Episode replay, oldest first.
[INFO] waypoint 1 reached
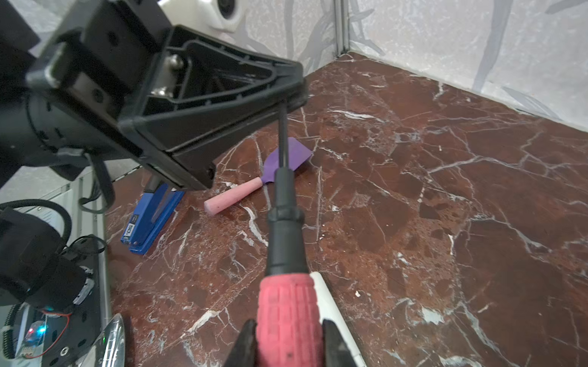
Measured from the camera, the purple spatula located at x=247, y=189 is 433 millimetres away.
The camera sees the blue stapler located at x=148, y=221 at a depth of 418 millimetres.
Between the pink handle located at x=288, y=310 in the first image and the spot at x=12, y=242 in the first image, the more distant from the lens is the spot at x=12, y=242 in the first image.
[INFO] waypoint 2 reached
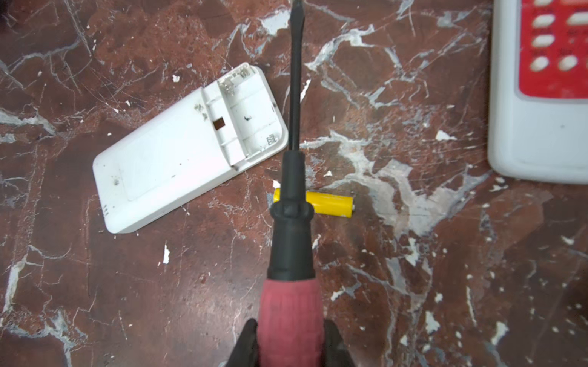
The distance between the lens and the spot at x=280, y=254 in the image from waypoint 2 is 86 millimetres.
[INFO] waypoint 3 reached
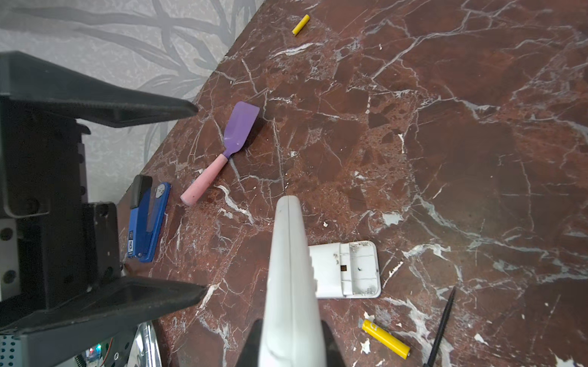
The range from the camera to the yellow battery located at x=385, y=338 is 236 millimetres.
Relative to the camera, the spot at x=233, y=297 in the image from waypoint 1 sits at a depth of 333 millimetres.
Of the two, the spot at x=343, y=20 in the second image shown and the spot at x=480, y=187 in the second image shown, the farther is the spot at x=343, y=20 in the second image shown.
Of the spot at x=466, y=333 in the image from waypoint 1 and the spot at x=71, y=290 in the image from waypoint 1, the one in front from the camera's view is the spot at x=466, y=333 in the image from waypoint 1.
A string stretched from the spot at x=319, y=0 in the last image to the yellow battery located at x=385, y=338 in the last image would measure 569 millimetres.
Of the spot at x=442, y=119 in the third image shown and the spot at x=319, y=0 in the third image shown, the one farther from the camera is the spot at x=319, y=0 in the third image shown.
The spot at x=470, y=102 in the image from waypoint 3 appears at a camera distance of 296 millimetres.
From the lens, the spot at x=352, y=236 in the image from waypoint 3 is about 299 millimetres away.
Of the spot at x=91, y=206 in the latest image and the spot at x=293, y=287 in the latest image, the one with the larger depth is the spot at x=91, y=206 in the latest image.
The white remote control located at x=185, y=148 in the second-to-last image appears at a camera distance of 147 millimetres.
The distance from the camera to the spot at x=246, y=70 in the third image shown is 559 millimetres.
